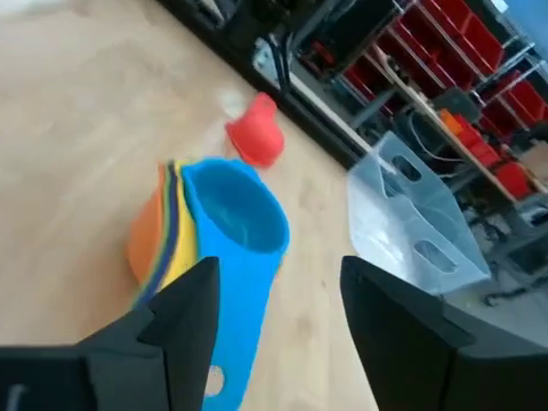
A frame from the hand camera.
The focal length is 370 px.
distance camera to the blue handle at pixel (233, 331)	155 mm
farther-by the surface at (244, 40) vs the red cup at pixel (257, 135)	110 mm
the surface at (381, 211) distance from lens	396 mm
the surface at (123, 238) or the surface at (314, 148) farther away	The surface at (314, 148)
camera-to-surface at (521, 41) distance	3653 mm
